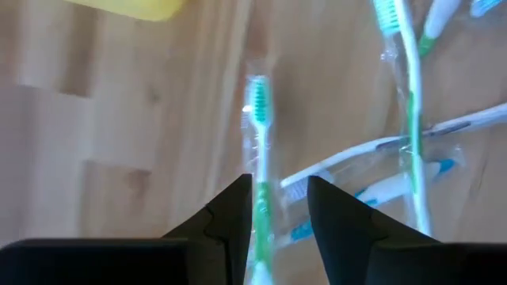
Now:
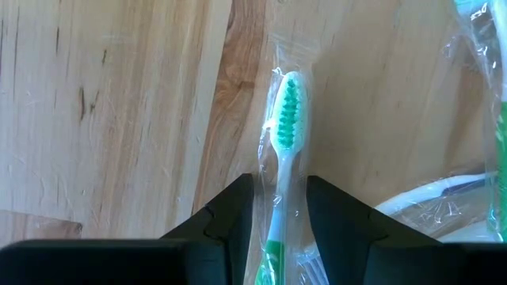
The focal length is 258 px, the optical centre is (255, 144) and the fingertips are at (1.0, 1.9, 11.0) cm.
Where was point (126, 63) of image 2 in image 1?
[178, 70]
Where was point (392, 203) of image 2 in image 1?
[343, 154]
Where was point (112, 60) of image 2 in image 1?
[170, 68]
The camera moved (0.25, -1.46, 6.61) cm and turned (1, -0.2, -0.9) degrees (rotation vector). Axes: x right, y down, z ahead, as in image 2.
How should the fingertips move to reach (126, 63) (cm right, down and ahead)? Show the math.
Match in image 1: (178, 70)
Lens distortion: small
With the camera's turn undone = (178, 70) rotated by (-1, 0.2, 0.9) degrees = (180, 74)
Disparity in x = 180 - 126 = 54 px
Pixels from centre = 180 - 255 = -75 px
Depth = (focal length × move right - pixels from centre × move ahead) / disparity = (258 × 0.25 - (-75) × 6.61) / 54 = (64.5 - (-495.75)) / 54 = 560.25 / 54 = 10.4 cm
Right of the camera = (x - centre x) × depth / focal length = (126 - 255) × 10.4 / 258 = -5.2 cm
Down from the camera = (y - centre y) × depth / focal length = (63 - 144) × 10.4 / 258 = -3.3 cm
Offset = (right, down, depth) - fingertips = (-5.2, -3.3, 10.4) - (1.0, 1.9, 11.0) = (-6.2, -5.2, -0.6) cm
Between the fingers? no
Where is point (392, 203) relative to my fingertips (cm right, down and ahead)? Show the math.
Match in image 1: (343, 154)
Lens distortion: small
With the camera's turn undone = (343, 154) rotated by (-1, 0.2, 0.9) degrees = (344, 160)
Disparity in x = 344 - 392 = -48 px
Pixels from centre = 344 - 255 = 89 px
Depth = (focal length × move right - pixels from centre × move ahead) / disparity = (258 × 0.25 - 89 × 6.61) / (-48) = (64.5 - 588.29) / (-48) = -523.79 / (-48) = 10.9 cm
Right of the camera = (x - centre x) × depth / focal length = (392 - 255) × 10.9 / 258 = 5.8 cm
Down from the camera = (y - centre y) × depth / focal length = (203 - 144) × 10.9 / 258 = 2.5 cm
Offset = (right, down, depth) - fingertips = (5.8, 2.5, 10.9) - (1.0, 1.9, 11.0) = (4.8, 0.6, -0.1) cm
Between the fingers? maybe
